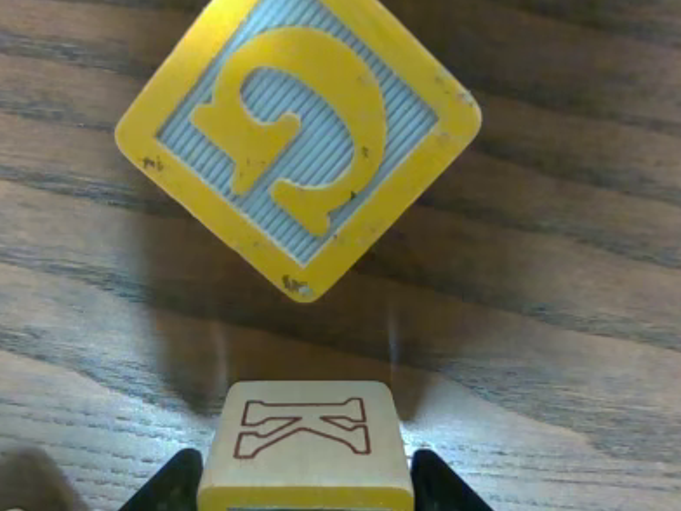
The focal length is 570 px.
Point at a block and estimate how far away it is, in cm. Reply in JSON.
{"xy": [304, 487], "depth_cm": 7.5}
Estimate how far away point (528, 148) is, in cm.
9.0
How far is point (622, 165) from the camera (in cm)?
9.0
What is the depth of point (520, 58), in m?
0.086
